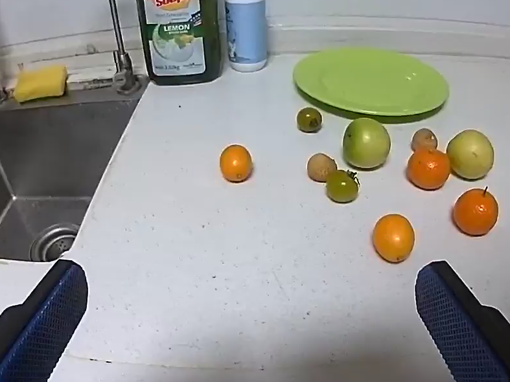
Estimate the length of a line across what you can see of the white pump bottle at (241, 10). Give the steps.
True span ≈ 5.9 cm
Edges: (225, 11), (266, 9)
Span in pixels = √((266 - 225)² + (11 - 9)²) = 41 px
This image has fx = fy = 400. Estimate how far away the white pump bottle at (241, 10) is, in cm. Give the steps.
Distance = focal length · true span / span in pixels = 400 · 5.9 / 41 = 57.6 cm
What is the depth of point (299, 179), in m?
0.383
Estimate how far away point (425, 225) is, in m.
0.320
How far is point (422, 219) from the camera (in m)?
0.327
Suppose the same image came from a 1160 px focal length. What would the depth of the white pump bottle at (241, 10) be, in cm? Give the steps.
Distance = focal length · true span / span in pixels = 1160 · 5.9 / 41 = 166.9 cm
